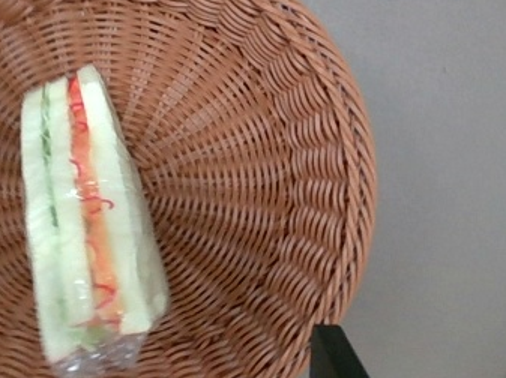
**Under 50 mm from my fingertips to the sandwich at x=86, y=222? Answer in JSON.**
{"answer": false}

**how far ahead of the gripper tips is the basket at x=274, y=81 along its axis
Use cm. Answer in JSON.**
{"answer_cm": 18.2}

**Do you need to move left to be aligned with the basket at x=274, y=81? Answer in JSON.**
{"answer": false}

